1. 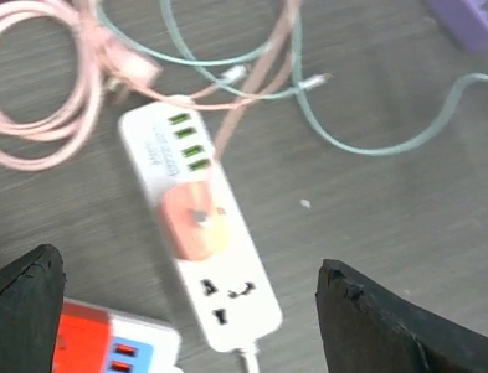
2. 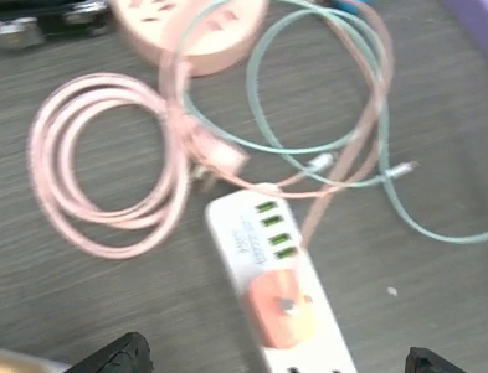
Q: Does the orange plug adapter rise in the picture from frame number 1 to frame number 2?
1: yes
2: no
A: 2
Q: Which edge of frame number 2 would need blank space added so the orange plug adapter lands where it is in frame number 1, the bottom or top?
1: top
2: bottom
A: 2
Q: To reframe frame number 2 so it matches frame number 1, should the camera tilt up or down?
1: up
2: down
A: 2
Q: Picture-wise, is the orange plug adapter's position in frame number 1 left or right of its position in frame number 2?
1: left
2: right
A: 1
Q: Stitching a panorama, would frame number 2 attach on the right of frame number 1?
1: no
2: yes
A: 1
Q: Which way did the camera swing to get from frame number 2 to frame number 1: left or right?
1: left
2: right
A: 2
